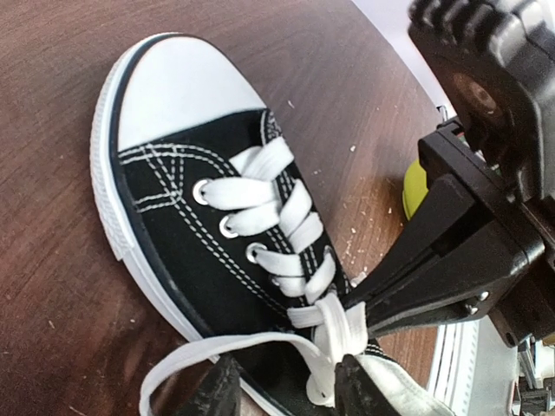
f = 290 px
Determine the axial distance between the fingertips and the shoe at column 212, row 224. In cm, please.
3.2
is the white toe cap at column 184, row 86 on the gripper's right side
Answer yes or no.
No.
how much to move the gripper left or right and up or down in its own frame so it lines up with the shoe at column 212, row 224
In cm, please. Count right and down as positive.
-2.8, -4.0
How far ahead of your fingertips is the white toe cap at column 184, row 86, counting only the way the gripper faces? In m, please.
0.050
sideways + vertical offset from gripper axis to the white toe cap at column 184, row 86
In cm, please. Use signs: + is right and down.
-4.1, -9.1
